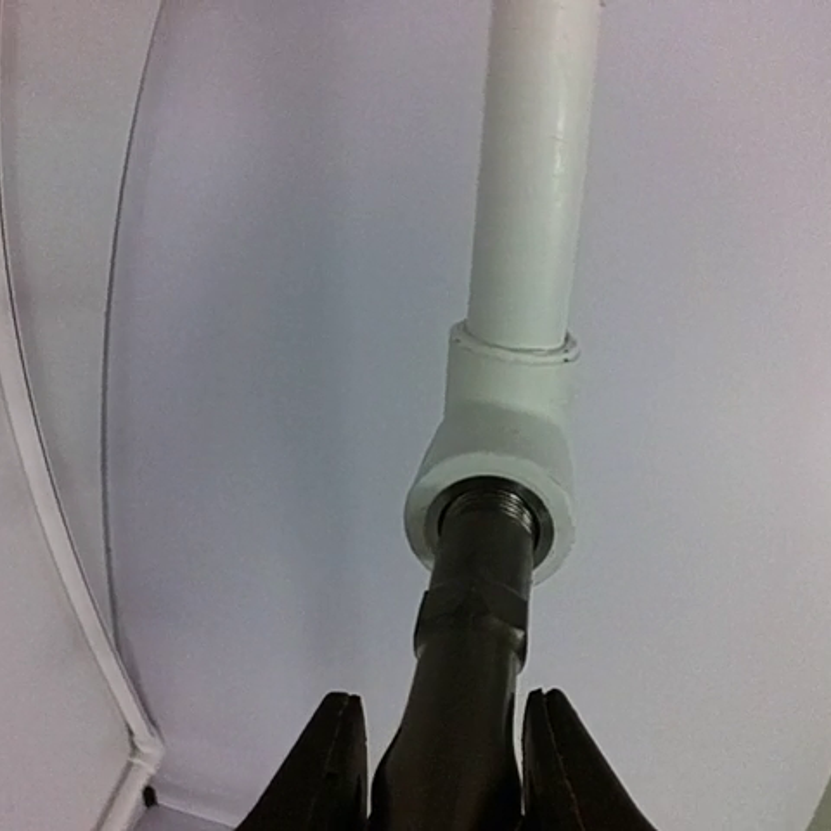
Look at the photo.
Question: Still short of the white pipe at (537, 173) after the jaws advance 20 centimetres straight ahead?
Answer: No

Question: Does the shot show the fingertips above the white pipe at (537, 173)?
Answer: No.

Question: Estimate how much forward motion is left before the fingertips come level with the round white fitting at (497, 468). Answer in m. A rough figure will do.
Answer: 0.04 metres from the fingertips.

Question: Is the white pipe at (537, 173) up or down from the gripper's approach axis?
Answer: It's up in the gripper's frame.

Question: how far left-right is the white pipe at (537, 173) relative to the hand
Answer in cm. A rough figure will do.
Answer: It's 2 centimetres to the right.

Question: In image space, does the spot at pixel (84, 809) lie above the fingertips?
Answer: No.

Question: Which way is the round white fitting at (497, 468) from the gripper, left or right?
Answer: Right, no doubt.

